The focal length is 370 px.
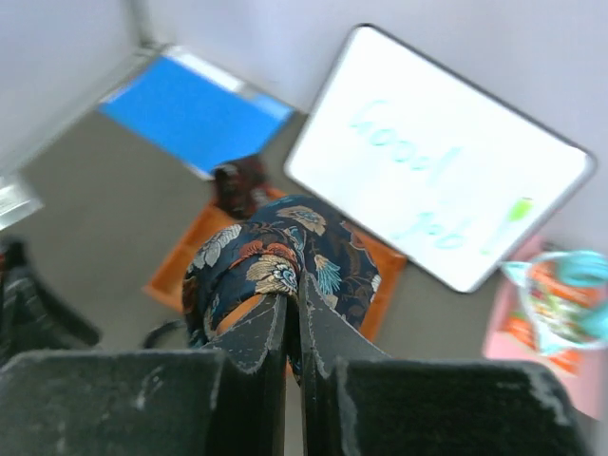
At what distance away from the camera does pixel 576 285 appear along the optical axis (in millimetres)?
704

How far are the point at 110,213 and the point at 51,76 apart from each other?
0.319 metres

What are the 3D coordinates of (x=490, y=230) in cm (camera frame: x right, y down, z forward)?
(31.1, -0.1, 61.6)

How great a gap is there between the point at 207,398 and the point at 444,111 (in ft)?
2.065

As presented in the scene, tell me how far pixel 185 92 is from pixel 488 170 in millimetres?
618

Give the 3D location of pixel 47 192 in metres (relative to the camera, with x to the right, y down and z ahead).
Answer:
(-0.453, -0.069, 0.651)

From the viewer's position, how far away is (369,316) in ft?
2.076

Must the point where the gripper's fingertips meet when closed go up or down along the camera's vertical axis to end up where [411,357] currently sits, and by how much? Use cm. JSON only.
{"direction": "down", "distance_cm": 19.5}

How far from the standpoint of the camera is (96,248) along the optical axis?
623mm

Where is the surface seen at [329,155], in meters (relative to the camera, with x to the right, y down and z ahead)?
(0.046, -0.139, 0.683)

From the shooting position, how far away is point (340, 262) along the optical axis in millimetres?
179

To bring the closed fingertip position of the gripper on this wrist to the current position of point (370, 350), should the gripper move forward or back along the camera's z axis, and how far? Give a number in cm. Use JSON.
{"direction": "back", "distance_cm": 7.1}

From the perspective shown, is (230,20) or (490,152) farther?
(230,20)

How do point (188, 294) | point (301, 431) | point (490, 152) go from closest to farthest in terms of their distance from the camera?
1. point (301, 431)
2. point (188, 294)
3. point (490, 152)

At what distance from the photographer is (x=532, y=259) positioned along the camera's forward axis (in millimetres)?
695

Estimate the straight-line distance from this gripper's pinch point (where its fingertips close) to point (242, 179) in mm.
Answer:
483

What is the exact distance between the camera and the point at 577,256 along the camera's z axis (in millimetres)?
672

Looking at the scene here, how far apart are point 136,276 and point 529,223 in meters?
0.644

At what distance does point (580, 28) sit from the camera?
476 millimetres

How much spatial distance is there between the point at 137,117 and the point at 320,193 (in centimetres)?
40.4

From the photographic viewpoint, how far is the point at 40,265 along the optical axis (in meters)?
0.595

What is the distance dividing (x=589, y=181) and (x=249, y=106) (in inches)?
25.87

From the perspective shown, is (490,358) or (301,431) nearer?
(301,431)

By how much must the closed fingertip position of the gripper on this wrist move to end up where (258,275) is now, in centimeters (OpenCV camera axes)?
(-1.1, -0.5, -2.5)

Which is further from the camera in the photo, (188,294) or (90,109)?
(90,109)

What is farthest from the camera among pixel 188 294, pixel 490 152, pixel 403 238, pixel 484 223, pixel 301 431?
pixel 403 238

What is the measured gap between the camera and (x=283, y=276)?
0.404 ft
